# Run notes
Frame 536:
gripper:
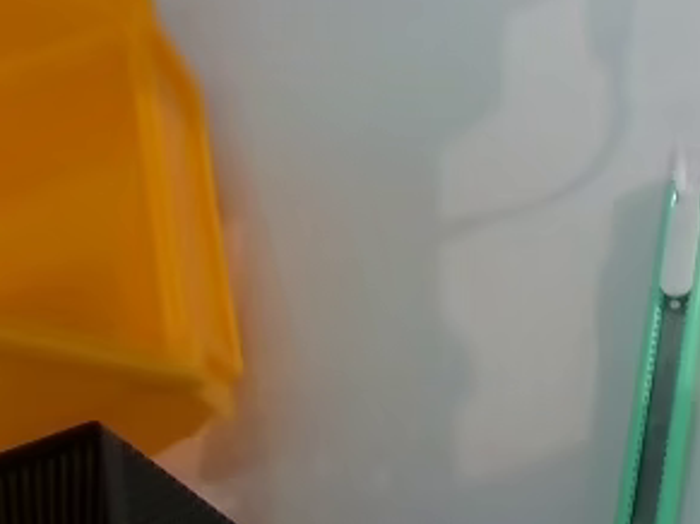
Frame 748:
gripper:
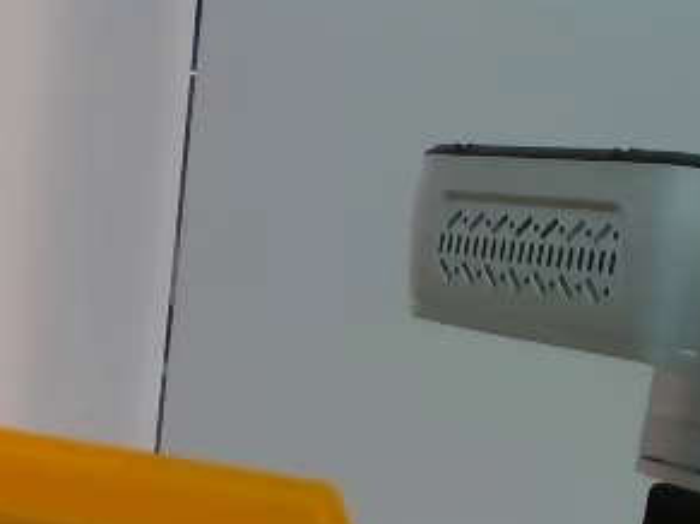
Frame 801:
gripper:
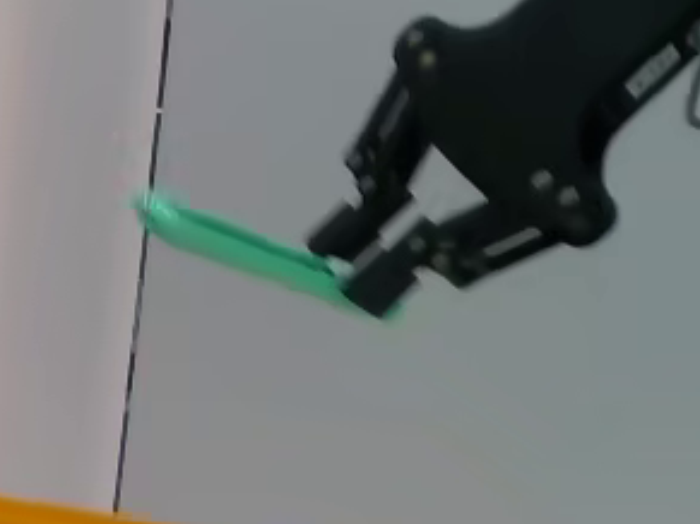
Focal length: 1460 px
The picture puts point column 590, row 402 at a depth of 30.9 in.
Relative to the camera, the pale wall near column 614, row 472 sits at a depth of 30.7 in.
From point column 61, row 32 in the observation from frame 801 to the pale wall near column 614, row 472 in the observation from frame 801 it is 14.8 in.
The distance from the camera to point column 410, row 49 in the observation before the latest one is 32.6 in.
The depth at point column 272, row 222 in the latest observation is 33.0 in.
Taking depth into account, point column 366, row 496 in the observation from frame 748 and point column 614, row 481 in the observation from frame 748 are 5.6 in apart.
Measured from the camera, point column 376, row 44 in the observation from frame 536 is 19.0 in away.
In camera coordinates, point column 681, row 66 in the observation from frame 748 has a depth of 30.8 in.
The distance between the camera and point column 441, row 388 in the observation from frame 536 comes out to 16.3 in.
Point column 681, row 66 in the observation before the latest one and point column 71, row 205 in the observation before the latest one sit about 13.1 in from each other.
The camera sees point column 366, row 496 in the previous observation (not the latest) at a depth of 32.8 in.
